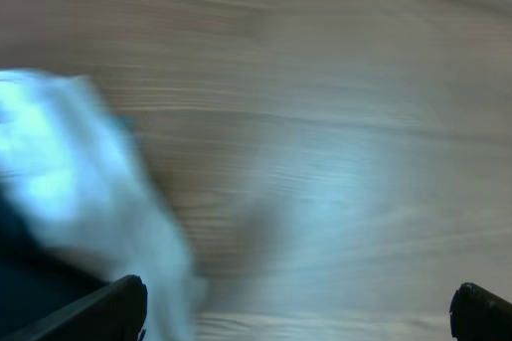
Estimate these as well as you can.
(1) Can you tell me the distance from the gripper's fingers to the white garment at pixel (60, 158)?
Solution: 21.7 cm
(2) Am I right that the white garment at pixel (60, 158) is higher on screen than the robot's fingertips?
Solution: yes
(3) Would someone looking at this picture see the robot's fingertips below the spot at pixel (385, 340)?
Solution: no
